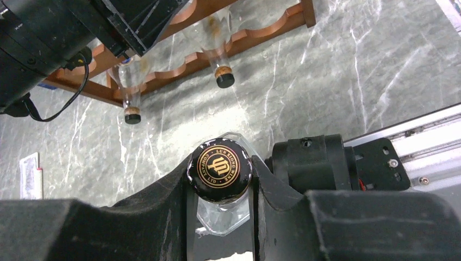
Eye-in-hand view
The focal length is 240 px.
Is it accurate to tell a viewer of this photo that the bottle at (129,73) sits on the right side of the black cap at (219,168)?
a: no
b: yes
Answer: a
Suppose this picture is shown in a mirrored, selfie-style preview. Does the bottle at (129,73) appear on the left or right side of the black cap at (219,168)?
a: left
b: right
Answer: b
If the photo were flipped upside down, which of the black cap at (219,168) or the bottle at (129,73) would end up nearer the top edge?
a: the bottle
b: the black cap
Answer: b
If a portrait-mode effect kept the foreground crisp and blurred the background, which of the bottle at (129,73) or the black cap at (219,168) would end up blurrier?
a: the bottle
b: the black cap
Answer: a
